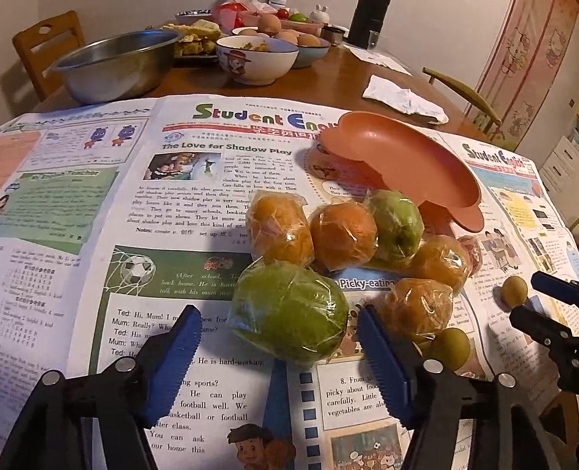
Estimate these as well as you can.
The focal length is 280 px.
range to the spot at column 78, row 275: 13.1 centimeters
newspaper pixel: column 53, row 225
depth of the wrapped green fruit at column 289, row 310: 10.9 centimeters
